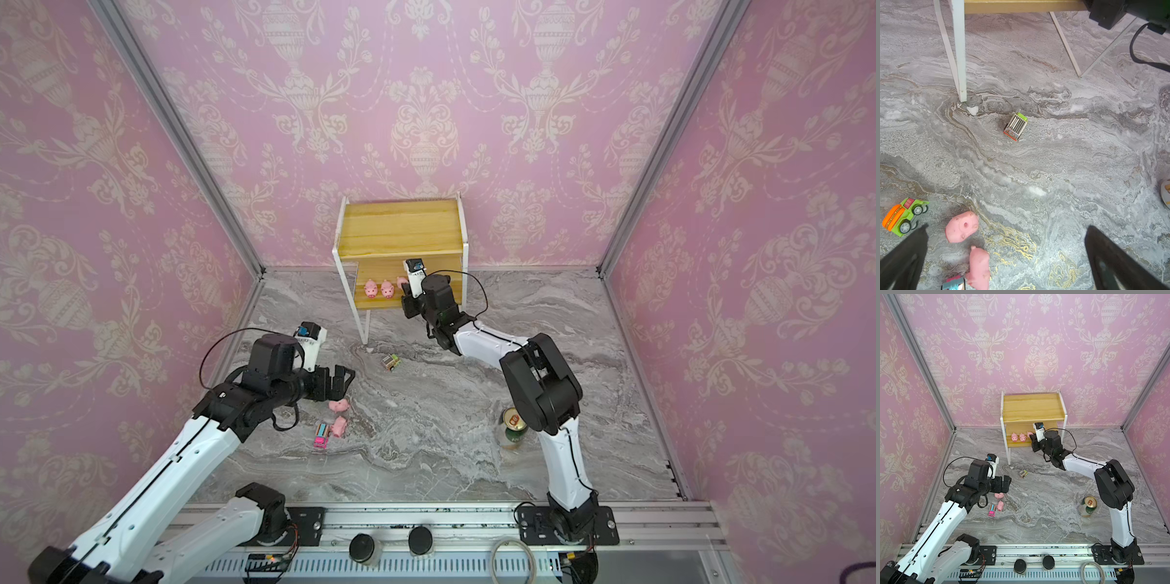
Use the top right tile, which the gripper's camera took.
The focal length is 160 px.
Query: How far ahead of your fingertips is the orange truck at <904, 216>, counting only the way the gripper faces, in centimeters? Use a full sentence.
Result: The forward offset of the orange truck at <904, 216> from the gripper's fingertips along the approach axis is 8.6 centimeters.
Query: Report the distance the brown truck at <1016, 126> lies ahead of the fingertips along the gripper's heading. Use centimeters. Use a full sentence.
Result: The axial distance from the jaws to the brown truck at <1016, 126> is 19.2 centimeters.
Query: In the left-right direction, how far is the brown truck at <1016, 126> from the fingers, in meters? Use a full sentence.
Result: For the fingers to line up with the brown truck at <1016, 126>, the hand should shift 0.017 meters to the right.
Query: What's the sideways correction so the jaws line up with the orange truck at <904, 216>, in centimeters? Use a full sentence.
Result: Lining my fingers up with the orange truck at <904, 216> takes a sideways move of 13.2 centimeters to the left.
